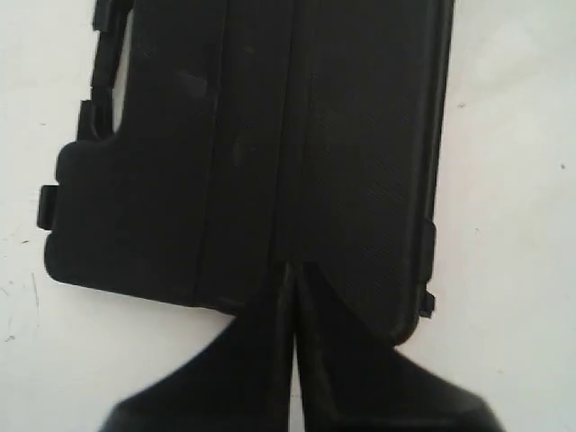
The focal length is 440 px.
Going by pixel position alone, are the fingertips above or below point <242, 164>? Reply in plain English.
The fingertips appear below point <242, 164> in the image.
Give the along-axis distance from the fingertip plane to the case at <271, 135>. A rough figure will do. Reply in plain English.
The forward offset of the case at <271, 135> from the gripper's fingertips along the approach axis is 5 in.
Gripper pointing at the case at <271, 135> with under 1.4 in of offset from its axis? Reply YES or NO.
YES
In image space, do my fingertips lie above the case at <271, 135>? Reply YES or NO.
NO.
